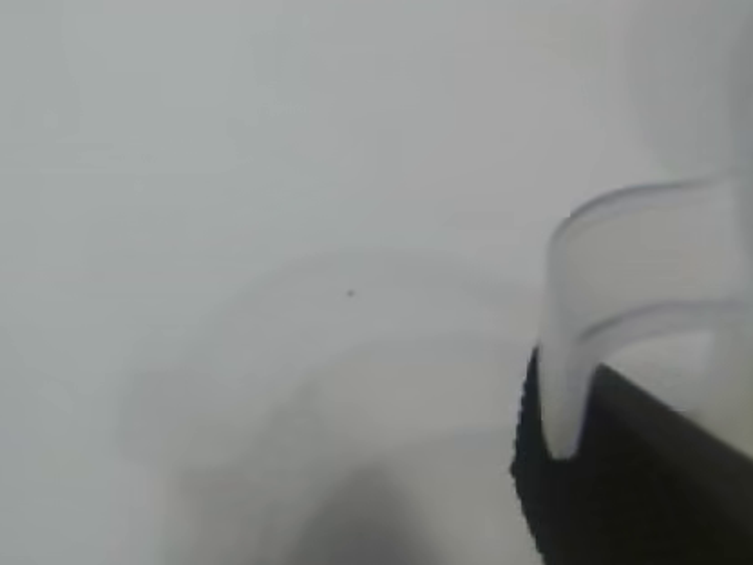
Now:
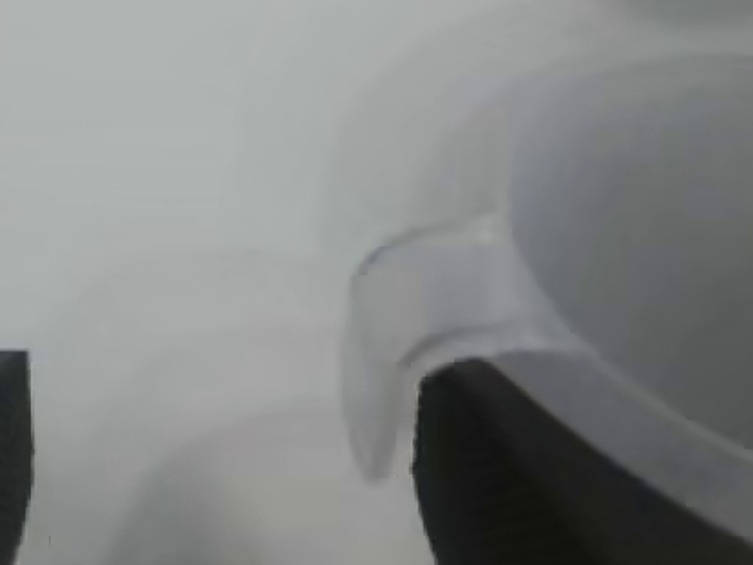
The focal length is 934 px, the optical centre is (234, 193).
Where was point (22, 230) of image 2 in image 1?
[301, 138]
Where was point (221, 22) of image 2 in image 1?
out of view
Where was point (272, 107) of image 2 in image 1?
[530, 0]
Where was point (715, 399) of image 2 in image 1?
out of view
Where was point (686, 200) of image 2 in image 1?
out of view
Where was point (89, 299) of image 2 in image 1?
[386, 194]
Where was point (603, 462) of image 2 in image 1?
on the gripper
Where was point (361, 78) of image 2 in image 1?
out of view
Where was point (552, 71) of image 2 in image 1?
out of view
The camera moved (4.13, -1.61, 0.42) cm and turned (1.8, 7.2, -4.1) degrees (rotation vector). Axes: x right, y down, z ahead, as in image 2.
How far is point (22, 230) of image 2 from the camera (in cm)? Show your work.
Match in image 1: (301, 138)
Lens distortion: small
With the camera's turn undone = (301, 138) rotated by (-1.8, -7.2, 4.1) degrees = (186, 168)
Disparity in x = 186 - 22 = 164 px
Pixels from centre = 186 - 234 = -48 px
Depth = (focal length · move right - pixels from centre · move ahead) / disparity = (934 · 4.13 - (-48) · 0.42) / 164 = (3857.42 - (-20.16)) / 164 = 3877.58 / 164 = 23.6 cm
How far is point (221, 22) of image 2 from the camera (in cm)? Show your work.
Match in image 1: out of view, so can't triangulate
Estimated depth ≈ 30.1 cm
